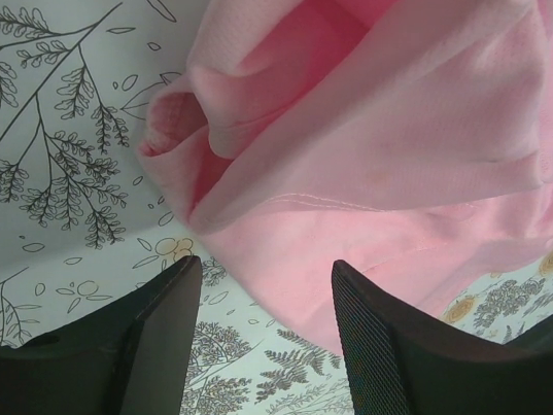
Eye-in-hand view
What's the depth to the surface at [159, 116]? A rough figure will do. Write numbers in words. Thirteen centimetres
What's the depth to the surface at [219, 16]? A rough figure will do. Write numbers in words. Eight centimetres
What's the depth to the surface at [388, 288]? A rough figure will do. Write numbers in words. Twenty-four centimetres
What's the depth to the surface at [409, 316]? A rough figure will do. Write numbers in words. Nine centimetres
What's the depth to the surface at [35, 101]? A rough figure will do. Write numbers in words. Twelve centimetres
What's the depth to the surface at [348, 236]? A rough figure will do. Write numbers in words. Twenty-one centimetres
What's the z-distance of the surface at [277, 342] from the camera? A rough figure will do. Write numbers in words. Twenty-four centimetres
